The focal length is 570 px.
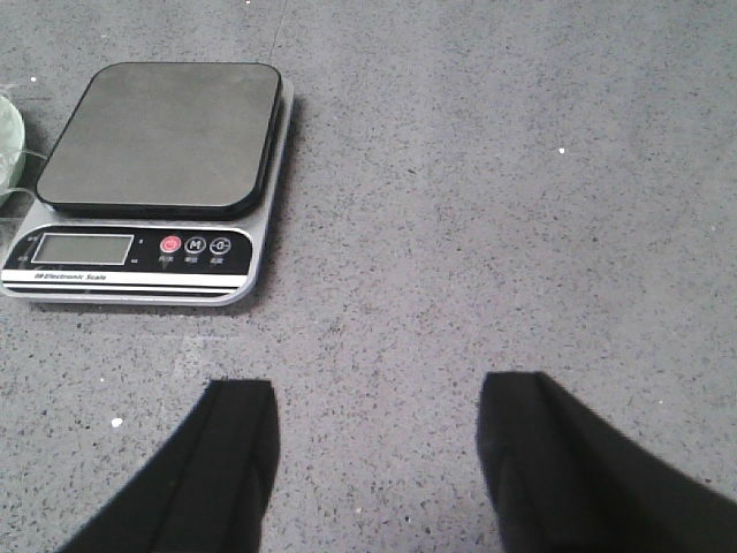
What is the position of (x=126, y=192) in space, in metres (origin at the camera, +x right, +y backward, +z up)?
(-0.142, -0.340, 0.042)

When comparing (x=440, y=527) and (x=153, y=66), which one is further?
(x=153, y=66)

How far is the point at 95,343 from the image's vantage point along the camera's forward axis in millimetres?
319

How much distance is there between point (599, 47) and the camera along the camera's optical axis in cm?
47.8

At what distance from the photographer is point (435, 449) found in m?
0.278

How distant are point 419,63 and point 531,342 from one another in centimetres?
26.6

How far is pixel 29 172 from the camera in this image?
15.78 inches

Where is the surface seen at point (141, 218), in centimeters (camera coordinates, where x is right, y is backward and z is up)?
(-13.5, -34.3, 2.7)

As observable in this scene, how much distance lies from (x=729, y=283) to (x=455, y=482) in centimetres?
20.2

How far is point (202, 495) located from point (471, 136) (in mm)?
373

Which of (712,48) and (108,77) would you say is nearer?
(108,77)

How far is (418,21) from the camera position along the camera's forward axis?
1.674ft

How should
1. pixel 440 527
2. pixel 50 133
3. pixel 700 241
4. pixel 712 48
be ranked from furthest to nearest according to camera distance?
pixel 712 48 → pixel 50 133 → pixel 700 241 → pixel 440 527

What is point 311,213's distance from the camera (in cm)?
37.2

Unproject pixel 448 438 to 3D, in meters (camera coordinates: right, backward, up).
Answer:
(0.041, -0.281, -0.087)

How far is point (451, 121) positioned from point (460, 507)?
27.4 centimetres

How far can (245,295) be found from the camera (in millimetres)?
335

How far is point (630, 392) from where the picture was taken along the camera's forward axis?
293mm

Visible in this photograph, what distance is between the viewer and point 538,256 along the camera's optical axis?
34.8 cm

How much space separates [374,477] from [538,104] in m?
0.306

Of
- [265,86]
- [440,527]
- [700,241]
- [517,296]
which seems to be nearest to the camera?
[440,527]

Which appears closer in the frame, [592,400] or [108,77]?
[592,400]

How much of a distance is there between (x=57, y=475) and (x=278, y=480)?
10.7cm
